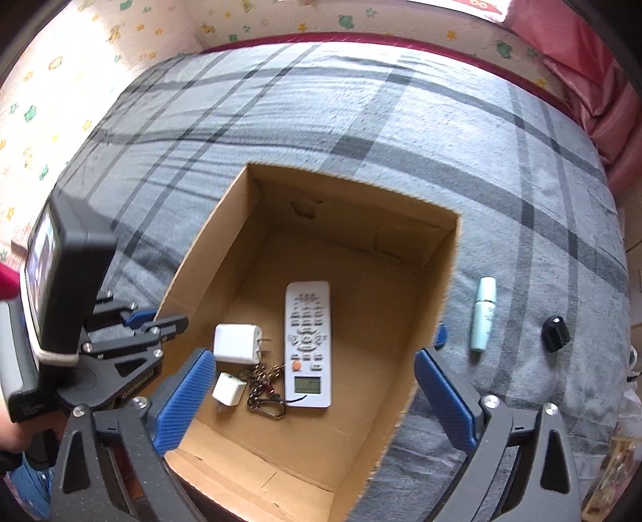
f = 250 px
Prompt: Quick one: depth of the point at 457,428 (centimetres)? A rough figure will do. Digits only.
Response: 7

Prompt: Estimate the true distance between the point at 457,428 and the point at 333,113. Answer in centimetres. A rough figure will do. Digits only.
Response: 50

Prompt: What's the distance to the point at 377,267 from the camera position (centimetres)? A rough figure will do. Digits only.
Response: 28

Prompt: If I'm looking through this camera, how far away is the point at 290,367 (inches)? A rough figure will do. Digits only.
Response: 9

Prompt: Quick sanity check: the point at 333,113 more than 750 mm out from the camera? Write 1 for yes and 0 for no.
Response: 0

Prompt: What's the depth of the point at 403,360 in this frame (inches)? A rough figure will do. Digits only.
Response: 9

